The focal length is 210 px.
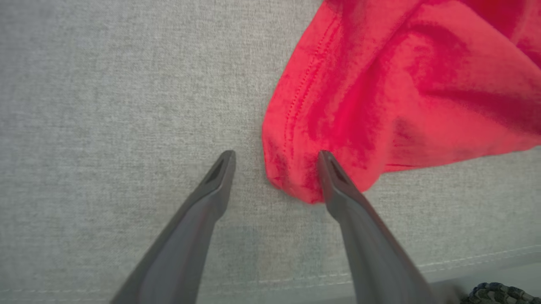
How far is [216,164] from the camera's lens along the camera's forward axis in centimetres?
9.2

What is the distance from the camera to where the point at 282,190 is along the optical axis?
0.11m

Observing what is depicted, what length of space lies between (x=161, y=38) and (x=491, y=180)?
0.23m

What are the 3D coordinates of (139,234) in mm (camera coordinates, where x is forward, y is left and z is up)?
(97, 63, -44)

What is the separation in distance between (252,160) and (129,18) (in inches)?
4.27

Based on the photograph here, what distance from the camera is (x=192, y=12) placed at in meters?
0.12

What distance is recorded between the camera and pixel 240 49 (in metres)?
0.12

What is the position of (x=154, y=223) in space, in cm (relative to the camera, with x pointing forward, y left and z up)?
(9.8, 5.6, -3.9)

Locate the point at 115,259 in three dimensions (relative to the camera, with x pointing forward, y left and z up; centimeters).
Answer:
(9.4, 7.4, -5.5)

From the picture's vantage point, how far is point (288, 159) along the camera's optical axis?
0.338ft

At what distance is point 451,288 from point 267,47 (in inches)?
7.29

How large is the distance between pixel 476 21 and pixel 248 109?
0.14m

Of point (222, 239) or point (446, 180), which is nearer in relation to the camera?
point (222, 239)

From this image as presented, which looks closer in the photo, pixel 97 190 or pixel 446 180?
pixel 97 190

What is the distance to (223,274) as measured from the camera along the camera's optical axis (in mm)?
102

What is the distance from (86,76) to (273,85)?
0.328ft

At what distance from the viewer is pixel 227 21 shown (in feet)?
0.40

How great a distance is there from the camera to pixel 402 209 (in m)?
0.12

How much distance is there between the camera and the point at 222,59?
0.378 ft

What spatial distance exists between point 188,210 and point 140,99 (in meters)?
0.07
